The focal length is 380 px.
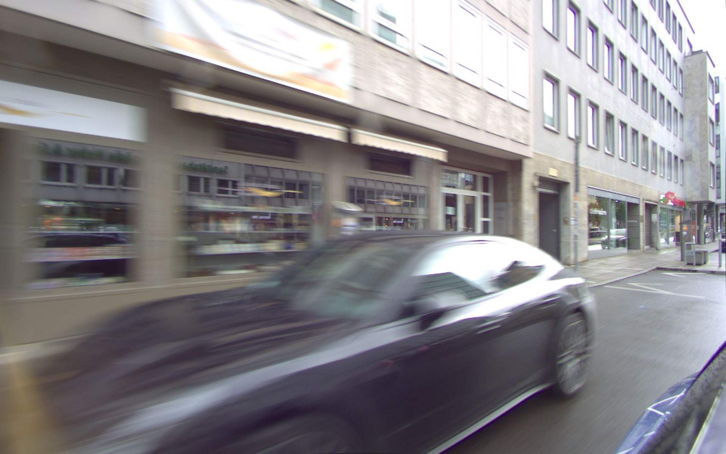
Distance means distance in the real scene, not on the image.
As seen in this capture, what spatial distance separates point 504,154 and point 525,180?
122cm

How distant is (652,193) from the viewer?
21.6m

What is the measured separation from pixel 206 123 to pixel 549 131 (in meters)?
11.5

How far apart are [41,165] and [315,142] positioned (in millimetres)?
7633

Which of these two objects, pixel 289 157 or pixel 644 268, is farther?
pixel 644 268

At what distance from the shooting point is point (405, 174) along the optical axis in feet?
28.7

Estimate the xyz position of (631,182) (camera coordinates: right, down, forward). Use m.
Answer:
(13.85, -1.98, 19.00)

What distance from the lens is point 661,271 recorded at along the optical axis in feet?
41.0

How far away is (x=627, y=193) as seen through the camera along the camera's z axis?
1858 centimetres

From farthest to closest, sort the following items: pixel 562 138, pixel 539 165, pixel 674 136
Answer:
pixel 674 136 > pixel 562 138 > pixel 539 165

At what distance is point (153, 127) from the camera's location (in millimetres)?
5286

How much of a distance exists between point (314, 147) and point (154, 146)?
2726mm

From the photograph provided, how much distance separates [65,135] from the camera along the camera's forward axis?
15.2ft

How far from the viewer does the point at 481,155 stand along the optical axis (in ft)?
35.3

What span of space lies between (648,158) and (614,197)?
277 inches

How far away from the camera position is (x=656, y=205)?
23.1m

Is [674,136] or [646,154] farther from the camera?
[674,136]

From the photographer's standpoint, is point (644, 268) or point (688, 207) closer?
point (644, 268)

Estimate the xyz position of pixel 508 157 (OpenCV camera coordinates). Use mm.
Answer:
(4680, -1960, 11735)

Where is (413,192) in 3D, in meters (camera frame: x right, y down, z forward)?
(1.37, -0.71, 9.24)

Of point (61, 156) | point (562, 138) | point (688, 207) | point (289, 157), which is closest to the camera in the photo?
point (289, 157)

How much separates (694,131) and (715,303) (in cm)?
2993

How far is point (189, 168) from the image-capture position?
38.8 ft
